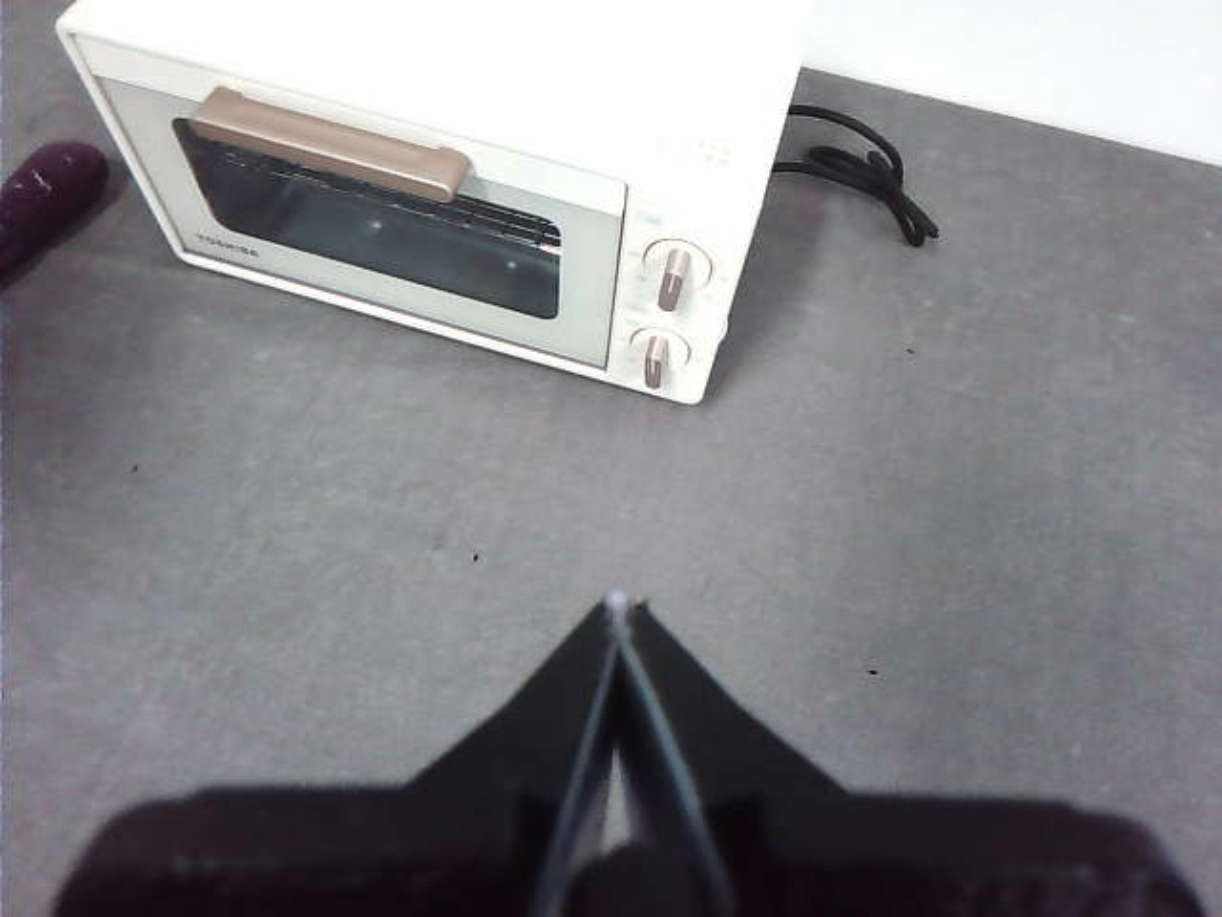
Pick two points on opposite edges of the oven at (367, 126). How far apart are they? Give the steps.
True size ≈ 36.7 cm
Opposite edges: (65, 46), (751, 229)
Size in pixels = √((751 − 65)² + (229 − 46)²) = 710 px
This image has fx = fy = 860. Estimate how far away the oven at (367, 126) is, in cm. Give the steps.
Depth = focal length × true size / size in pixels = 860 × 36.7 / 710 = 44.5 cm
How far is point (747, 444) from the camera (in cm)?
58.8
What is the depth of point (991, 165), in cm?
74.5
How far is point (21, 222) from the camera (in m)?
0.582
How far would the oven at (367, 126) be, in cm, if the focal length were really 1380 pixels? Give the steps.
Depth = focal length × true size / size in pixels = 1380 × 36.7 / 710 = 71.3 cm
